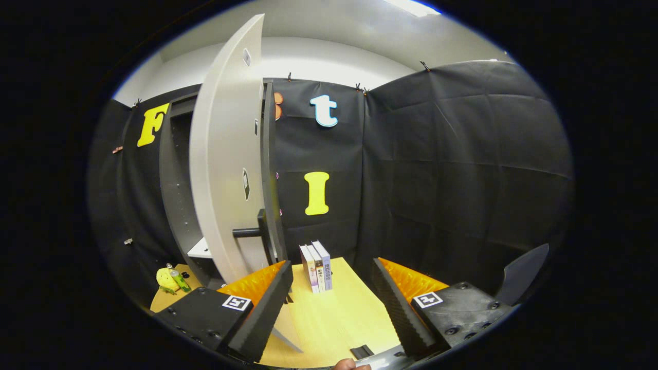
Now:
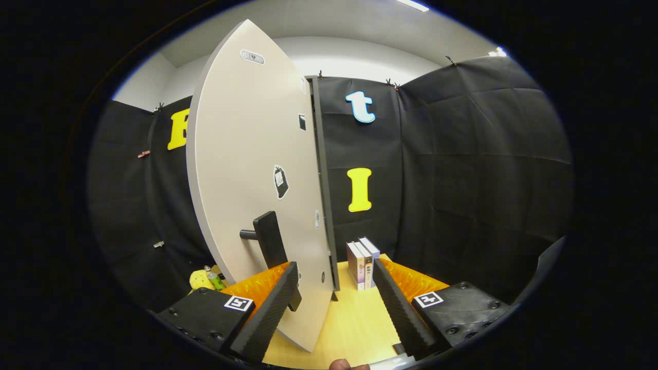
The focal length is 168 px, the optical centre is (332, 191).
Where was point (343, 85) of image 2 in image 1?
[310, 88]
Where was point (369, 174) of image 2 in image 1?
[327, 178]
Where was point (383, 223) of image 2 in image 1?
[340, 227]
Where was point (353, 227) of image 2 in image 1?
[306, 230]
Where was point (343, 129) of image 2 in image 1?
[303, 133]
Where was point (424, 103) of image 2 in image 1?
[390, 108]
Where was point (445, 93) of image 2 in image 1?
[413, 99]
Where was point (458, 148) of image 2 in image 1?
[419, 155]
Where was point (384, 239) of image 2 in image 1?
[342, 243]
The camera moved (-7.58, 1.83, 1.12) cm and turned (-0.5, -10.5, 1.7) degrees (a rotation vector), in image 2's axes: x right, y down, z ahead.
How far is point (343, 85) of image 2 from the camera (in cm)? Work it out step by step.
In image 1: (310, 88)
Lens distortion: too large to triangulate
Depth ≈ 90.3 cm
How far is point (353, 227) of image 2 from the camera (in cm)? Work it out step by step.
In image 1: (306, 230)
Lens distortion: too large to triangulate
Depth ≈ 108.7 cm
